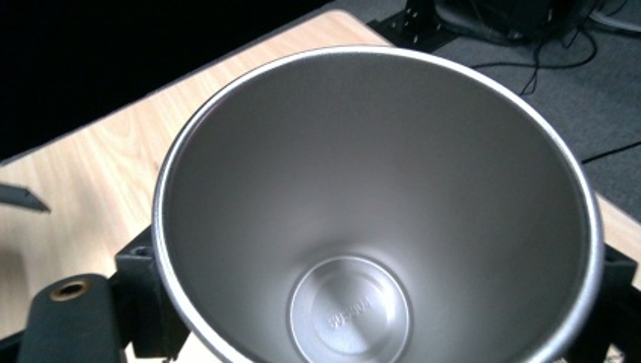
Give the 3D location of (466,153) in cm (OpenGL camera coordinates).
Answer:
(3.4, 0.6, -7.6)

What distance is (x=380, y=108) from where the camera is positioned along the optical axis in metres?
0.083

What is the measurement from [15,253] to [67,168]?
0.332ft

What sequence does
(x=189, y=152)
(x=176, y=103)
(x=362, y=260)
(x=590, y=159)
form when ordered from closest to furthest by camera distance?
(x=189, y=152)
(x=362, y=260)
(x=176, y=103)
(x=590, y=159)

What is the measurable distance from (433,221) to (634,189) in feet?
4.254

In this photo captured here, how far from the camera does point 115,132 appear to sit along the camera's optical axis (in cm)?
39.8

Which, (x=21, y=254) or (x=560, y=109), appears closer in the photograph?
(x=21, y=254)

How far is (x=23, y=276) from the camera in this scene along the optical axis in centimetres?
31.1

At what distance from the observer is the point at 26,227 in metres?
0.338

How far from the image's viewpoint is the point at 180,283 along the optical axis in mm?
51

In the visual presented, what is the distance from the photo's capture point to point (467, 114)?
0.072 m

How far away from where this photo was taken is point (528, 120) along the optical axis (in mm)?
62

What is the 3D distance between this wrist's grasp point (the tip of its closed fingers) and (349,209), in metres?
0.005

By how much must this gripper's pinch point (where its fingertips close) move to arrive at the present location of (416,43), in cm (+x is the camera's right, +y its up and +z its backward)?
(40.2, 59.6, -128.3)

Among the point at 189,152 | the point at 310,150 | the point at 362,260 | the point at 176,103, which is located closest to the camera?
the point at 189,152

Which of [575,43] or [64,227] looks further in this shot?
[575,43]

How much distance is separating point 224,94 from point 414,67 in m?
0.042

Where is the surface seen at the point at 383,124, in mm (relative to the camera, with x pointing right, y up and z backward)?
(16, 15, -86)

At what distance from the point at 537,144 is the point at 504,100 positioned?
0.011 meters

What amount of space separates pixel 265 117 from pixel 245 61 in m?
0.406

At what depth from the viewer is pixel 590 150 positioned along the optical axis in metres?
1.081

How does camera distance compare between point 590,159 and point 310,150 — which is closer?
point 310,150

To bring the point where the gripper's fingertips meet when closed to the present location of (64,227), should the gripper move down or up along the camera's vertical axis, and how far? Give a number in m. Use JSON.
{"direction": "down", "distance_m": 0.041}

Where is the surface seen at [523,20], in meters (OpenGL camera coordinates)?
(0.795, 0.628, -1.273)

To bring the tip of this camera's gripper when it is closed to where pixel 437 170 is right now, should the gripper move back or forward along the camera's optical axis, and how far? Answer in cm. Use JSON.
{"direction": "back", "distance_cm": 2.7}

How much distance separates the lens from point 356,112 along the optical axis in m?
0.085
